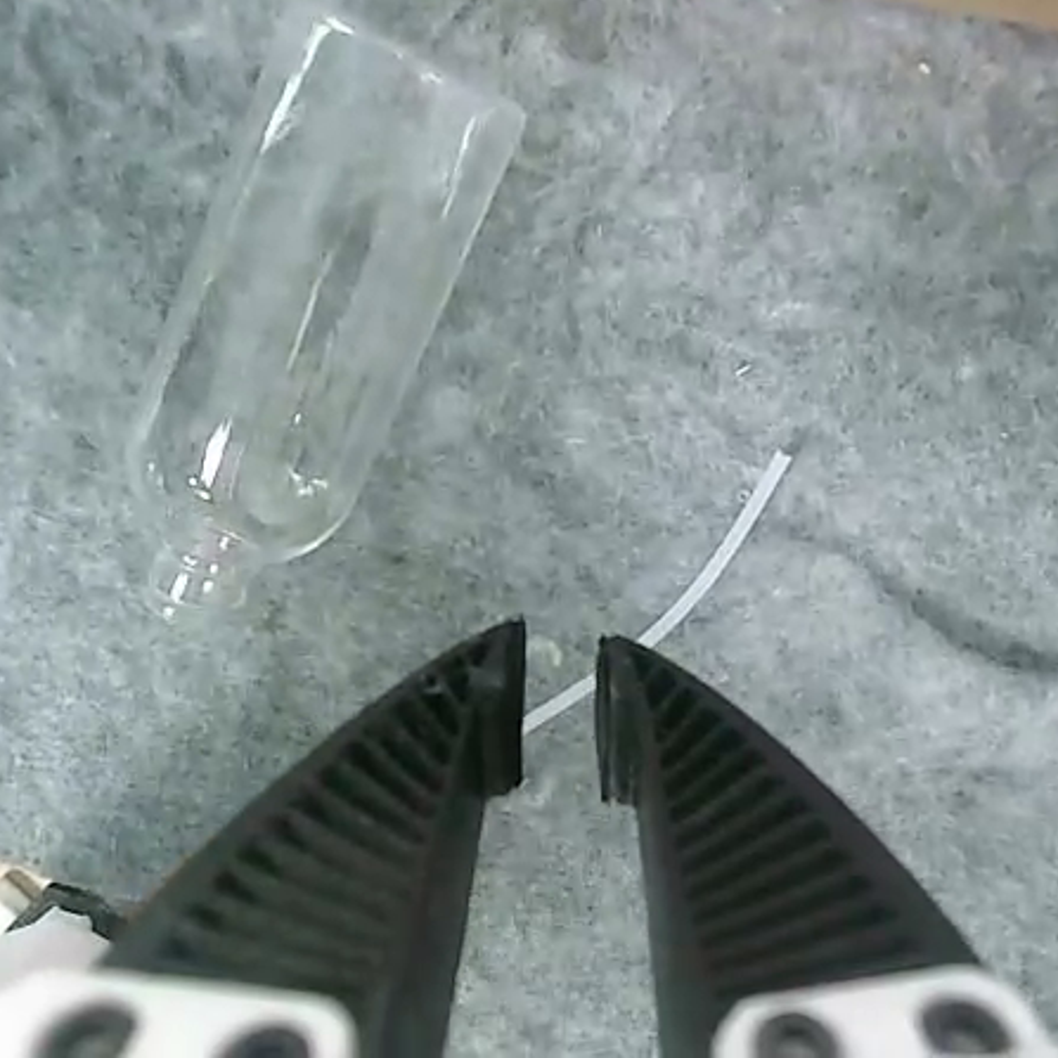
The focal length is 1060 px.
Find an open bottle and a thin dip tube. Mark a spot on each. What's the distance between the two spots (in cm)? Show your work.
Open bottle: pixel (315, 304), depth ≈ 21.4 cm
Thin dip tube: pixel (701, 590), depth ≈ 21.4 cm
Offset across the image ≈ 9.6 cm
Depth offset = 21.4 - 21.4 = 0.0 cm
Distance = sqrt(offset across the image^2 + depth offset^2) = sqrt(9.6^2 + 0.0^2) = 9.6 cm
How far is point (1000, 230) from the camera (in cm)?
19.4
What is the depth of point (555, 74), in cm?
20.1
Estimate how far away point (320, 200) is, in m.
0.210
